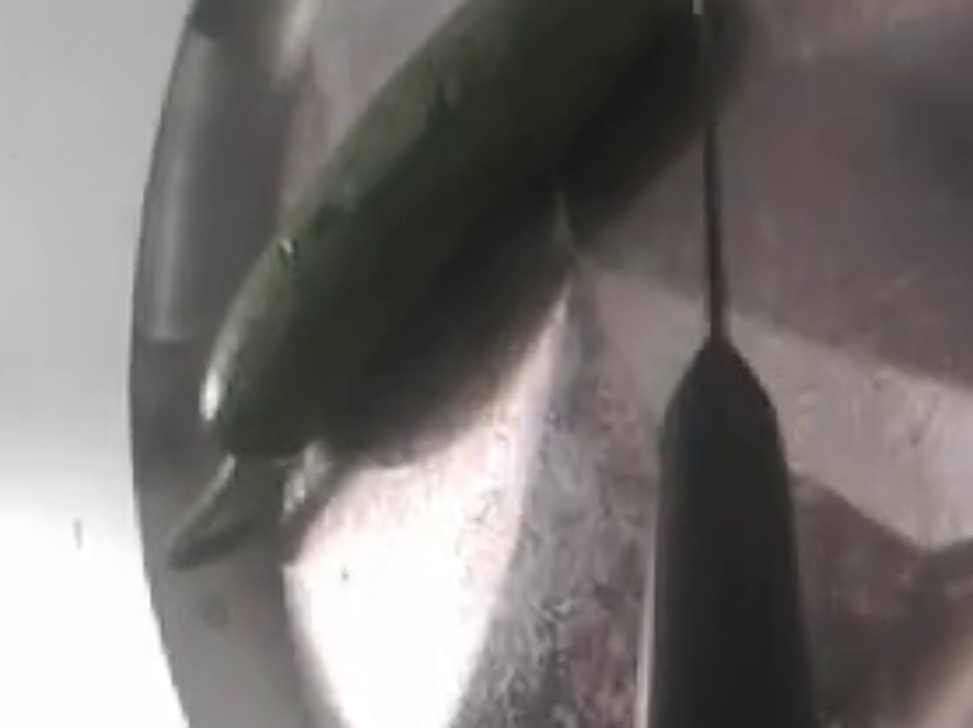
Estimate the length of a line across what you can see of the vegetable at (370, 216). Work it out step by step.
Physical span ≈ 2.8 cm
Edge pixels: (320, 173), (441, 278)
Span in pixels = √((441 - 320)² + (278 - 173)²) = 160 px
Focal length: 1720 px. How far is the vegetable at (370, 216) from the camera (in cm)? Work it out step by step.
Distance from the camera = focal length × physical span / span in pixels = 1720 × 2.8 / 160 = 30.1 cm
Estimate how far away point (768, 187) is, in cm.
27.9
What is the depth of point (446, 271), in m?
0.326
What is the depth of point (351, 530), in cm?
35.4
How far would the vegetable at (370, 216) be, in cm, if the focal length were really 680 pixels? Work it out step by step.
Distance from the camera = focal length × physical span / span in pixels = 680 × 2.8 / 160 = 11.9 cm
